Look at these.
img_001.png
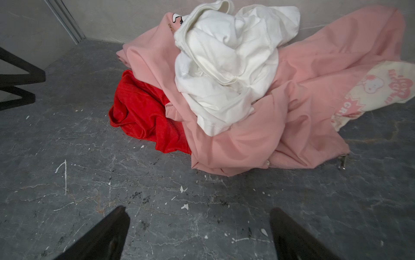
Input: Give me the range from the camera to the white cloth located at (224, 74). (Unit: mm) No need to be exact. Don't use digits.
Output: two hundred twenty-eight millimetres
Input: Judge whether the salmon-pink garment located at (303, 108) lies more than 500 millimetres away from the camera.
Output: no
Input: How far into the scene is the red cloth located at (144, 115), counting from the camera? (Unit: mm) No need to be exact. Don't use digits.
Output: two hundred sixty-four millimetres
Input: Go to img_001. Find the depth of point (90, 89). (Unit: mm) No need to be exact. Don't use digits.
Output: three hundred eighty-four millimetres
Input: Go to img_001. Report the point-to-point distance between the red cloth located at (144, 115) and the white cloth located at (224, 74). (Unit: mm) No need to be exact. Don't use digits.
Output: one hundred fifty-five millimetres
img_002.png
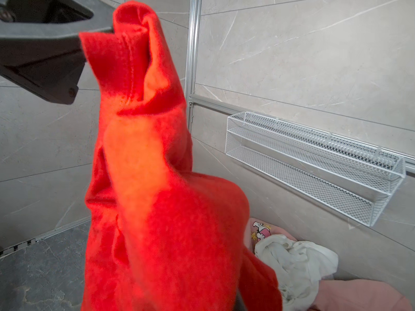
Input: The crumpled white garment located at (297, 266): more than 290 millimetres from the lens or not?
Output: yes
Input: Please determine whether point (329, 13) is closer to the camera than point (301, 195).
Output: yes
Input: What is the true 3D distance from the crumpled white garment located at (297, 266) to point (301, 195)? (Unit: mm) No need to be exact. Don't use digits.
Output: two hundred four millimetres
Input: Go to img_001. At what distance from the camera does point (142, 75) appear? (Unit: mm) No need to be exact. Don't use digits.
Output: two hundred fifty millimetres
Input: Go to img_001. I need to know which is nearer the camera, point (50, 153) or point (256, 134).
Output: point (256, 134)
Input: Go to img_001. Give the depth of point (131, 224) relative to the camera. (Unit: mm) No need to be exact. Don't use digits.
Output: two hundred twelve millimetres
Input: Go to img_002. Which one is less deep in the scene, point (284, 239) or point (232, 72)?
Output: point (284, 239)
